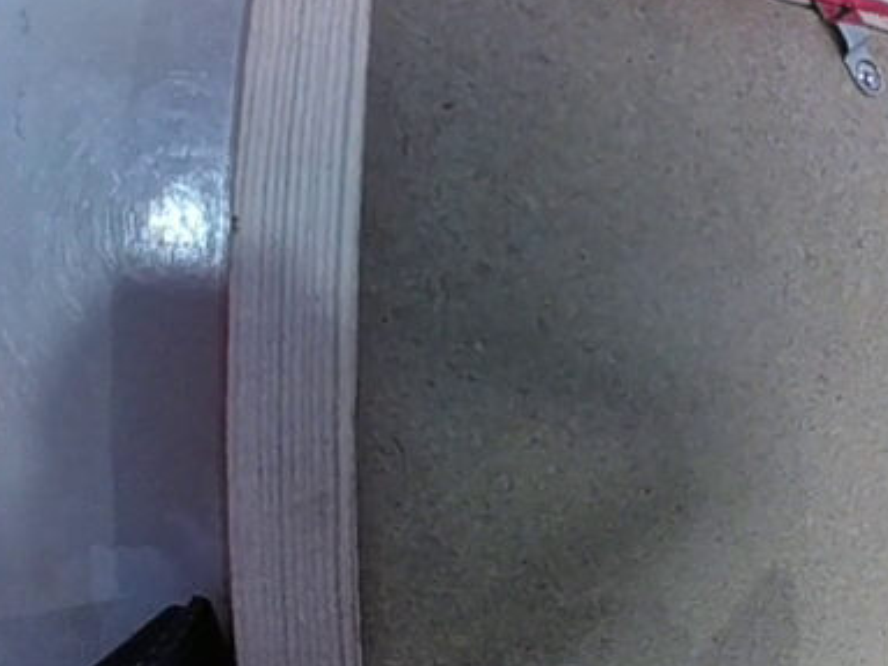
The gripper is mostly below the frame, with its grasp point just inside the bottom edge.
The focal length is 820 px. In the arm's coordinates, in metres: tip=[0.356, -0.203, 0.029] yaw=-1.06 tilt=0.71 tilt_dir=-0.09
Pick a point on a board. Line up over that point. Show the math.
Board: at (731, 342)
Spot straight below the gripper: (512, 623)
Offset right in the picture: about 0.038 m
Offset up in the picture: about 0.039 m
Picture right, in the arm's axes = (cos(yaw), sin(yaw)) = (cos(-1.06), sin(-1.06)) = (0.489, -0.872)
Picture up, in the arm's axes = (-sin(yaw), cos(yaw)) = (0.872, 0.489)
Move = offset right * picture right + offset up * picture up = 0.038 * (0.489, -0.872) + 0.039 * (0.872, 0.489) = (0.053, -0.014) m
New position = tip + move = (0.356, -0.203) + (0.053, -0.014) = (0.409, -0.217) m
Distance to move = sqrt(0.053^2 + (-0.014)^2) = 0.055 m
Lined up before moving (within 0.02 m)? 0.055 >= 0.02, so no
